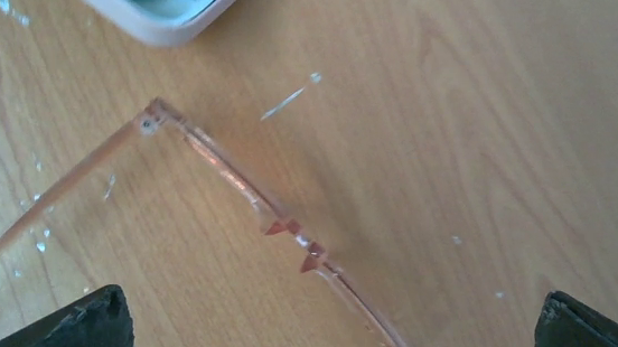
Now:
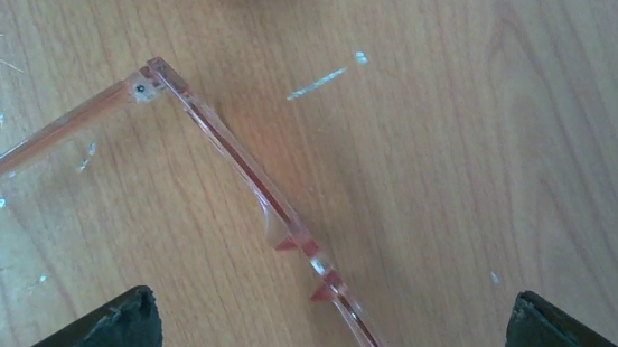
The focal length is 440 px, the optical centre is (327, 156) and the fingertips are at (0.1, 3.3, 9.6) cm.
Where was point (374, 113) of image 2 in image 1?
[333, 120]
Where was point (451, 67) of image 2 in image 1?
[390, 74]
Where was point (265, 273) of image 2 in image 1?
[264, 261]
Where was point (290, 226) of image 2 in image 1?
[276, 211]
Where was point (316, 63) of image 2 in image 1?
[280, 87]
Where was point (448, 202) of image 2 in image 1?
[406, 183]
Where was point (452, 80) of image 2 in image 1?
[393, 84]
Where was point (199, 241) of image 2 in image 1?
[207, 242]
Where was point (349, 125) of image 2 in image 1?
[315, 132]
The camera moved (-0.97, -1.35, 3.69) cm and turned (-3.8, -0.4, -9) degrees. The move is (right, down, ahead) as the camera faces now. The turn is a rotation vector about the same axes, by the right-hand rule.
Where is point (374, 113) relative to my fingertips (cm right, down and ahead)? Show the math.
In image 1: (333, 120)
Lens distortion: small
With the camera's turn undone = (333, 120) rotated by (3.8, 0.4, 9) degrees = (344, 92)
Shift in x = 344 - 374 = -30 px
Pixels from centre = 344 - 327 = 17 px
Depth = (focal length × move right - pixels from centre × move ahead) / shift = (440 × (-0.97) - 17 × 3.69) / (-30) = (-426.8 - 62.73) / (-30) = -489.53 / (-30) = 16.3 cm
Right of the camera = (x - centre x) × depth / focal length = (374 - 327) × 16.3 / 440 = 1.7 cm
Down from the camera = (y - centre y) × depth / focal length = (113 - 156) × 16.3 / 440 = -1.6 cm
Offset = (right, down, depth) - fingertips = (1.7, -1.6, 16.3) - (0.1, 3.3, 9.6) = (1.6, -4.9, 6.7) cm
Would closing now pinch that exact spot? no
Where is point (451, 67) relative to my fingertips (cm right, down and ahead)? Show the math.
In image 1: (390, 74)
Lens distortion: small
With the camera's turn undone = (390, 74) rotated by (3.8, 0.4, 9) degrees = (409, 55)
Shift in x = 409 - 451 = -42 px
Pixels from centre = 409 - 327 = 82 px
Depth = (focal length × move right - pixels from centre × move ahead) / shift = (440 × (-0.97) - 82 × 3.69) / (-42) = (-426.8 - 302.58) / (-42) = -729.38 / (-42) = 17.4 cm
Right of the camera = (x - centre x) × depth / focal length = (451 - 327) × 17.4 / 440 = 4.9 cm
Down from the camera = (y - centre y) × depth / focal length = (67 - 156) × 17.4 / 440 = -3.5 cm
Offset = (right, down, depth) - fingertips = (4.9, -3.5, 17.4) - (0.1, 3.3, 9.6) = (4.8, -6.8, 7.8) cm
Would closing now pinch that exact spot? no
